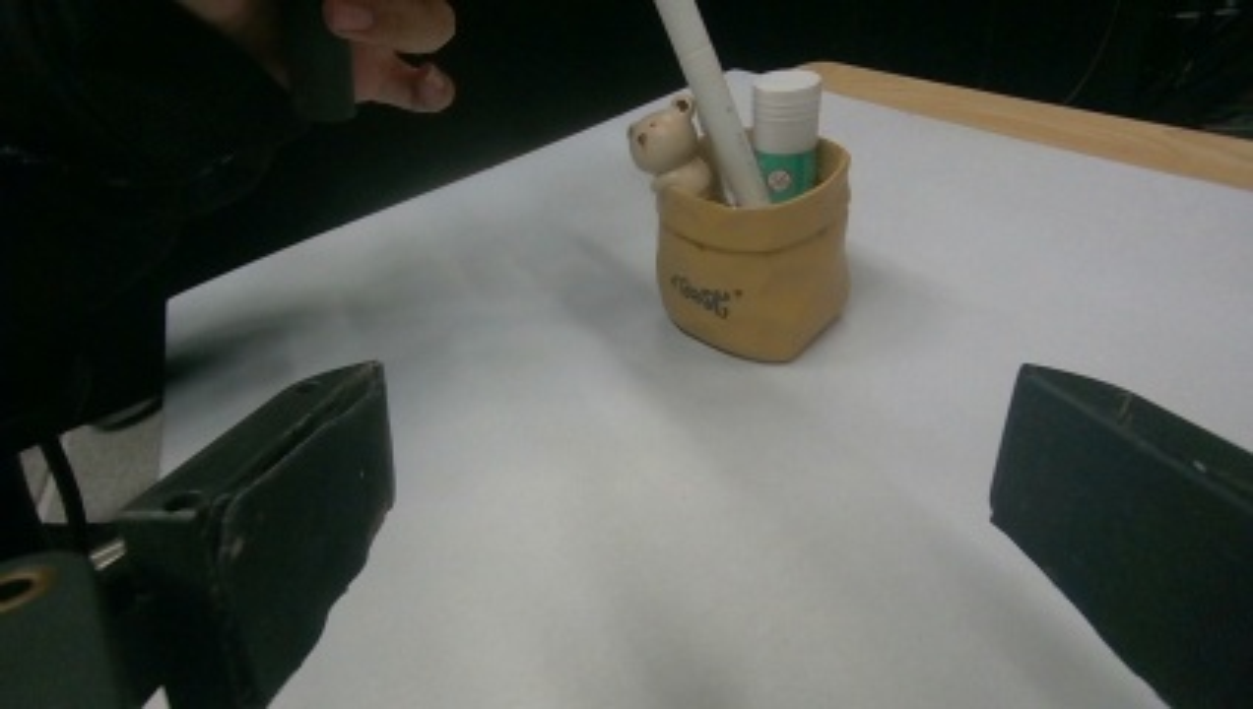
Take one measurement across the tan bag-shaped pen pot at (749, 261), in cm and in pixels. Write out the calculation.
Physical size ≈ 7.5 cm
Edges: (660, 249), (843, 249)
Apparent size = 843 − 660 = 183 px
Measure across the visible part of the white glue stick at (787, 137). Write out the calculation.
Physical size ≈ 2.3 cm
Edges: (755, 137), (817, 137)
Apparent size = 817 − 755 = 62 px
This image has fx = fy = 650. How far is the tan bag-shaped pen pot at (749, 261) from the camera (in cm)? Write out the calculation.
Depth = focal length × physical size ÷ apparent size = 650 × 7.5 ÷ 183 = 26.6 cm
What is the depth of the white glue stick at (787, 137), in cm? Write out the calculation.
Depth = focal length × physical size ÷ apparent size = 650 × 2.3 ÷ 62 = 24.1 cm
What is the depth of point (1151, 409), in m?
0.071
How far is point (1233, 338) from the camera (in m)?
0.238
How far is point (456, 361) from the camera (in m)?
0.325
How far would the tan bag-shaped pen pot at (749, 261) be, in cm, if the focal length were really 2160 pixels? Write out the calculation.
Depth = focal length × physical size ÷ apparent size = 2160 × 7.5 ÷ 183 = 88.5 cm
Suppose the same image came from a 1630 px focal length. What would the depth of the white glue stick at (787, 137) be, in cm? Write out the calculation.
Depth = focal length × physical size ÷ apparent size = 1630 × 2.3 ÷ 62 = 60.5 cm
